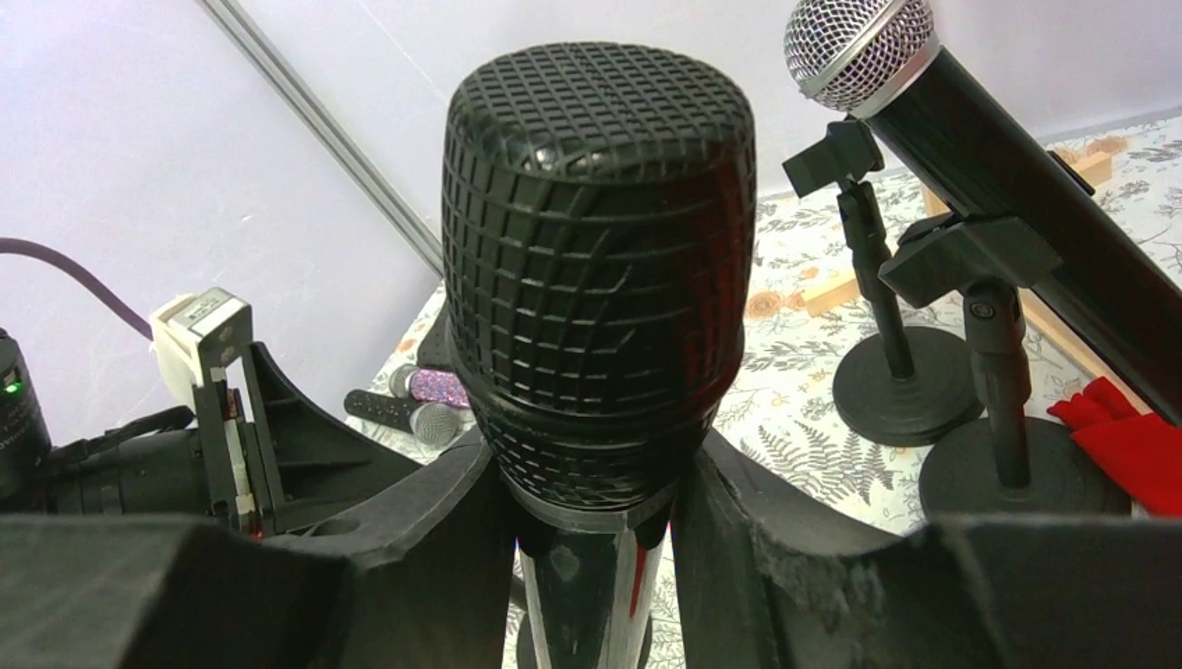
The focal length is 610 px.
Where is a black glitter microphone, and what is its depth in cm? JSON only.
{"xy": [601, 149], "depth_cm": 6.0}
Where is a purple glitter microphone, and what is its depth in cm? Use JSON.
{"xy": [424, 383], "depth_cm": 75.9}
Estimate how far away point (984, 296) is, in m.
0.271
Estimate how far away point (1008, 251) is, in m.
0.228
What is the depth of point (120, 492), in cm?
26.2
